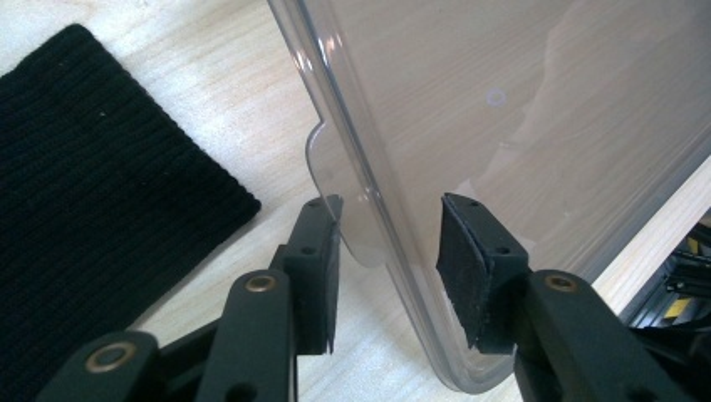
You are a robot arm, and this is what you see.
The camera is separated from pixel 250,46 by 5.3 in.
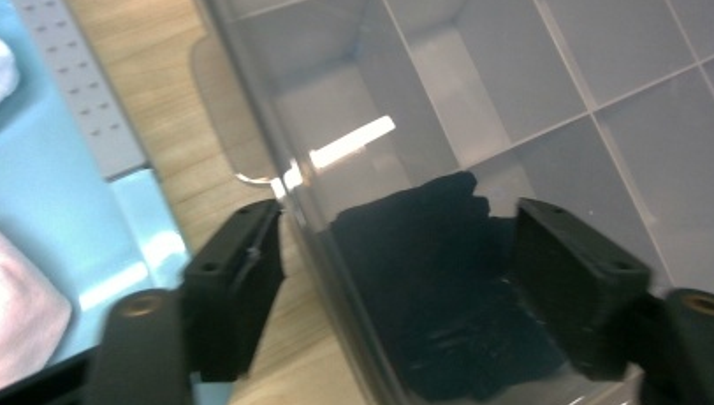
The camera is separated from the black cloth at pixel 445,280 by 5.0 in.
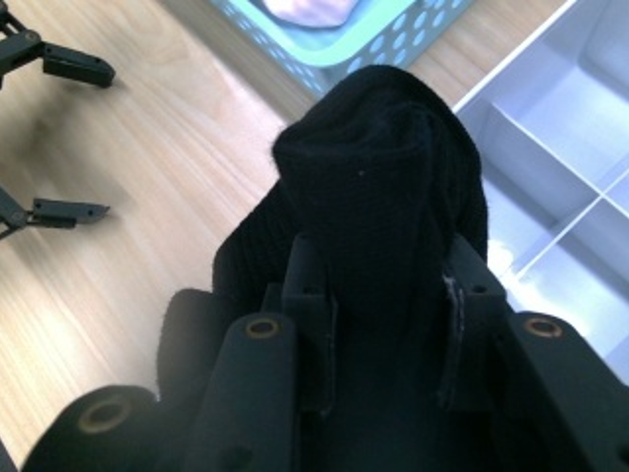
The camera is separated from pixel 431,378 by 3.2 in.
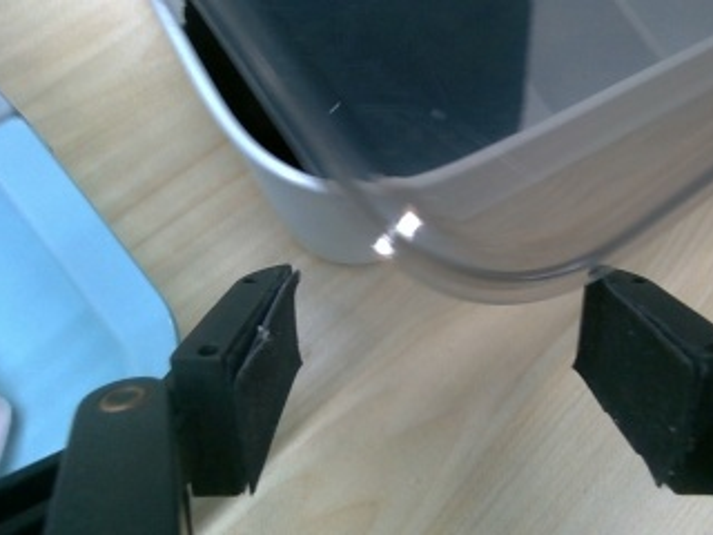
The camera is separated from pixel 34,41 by 7.8 in.
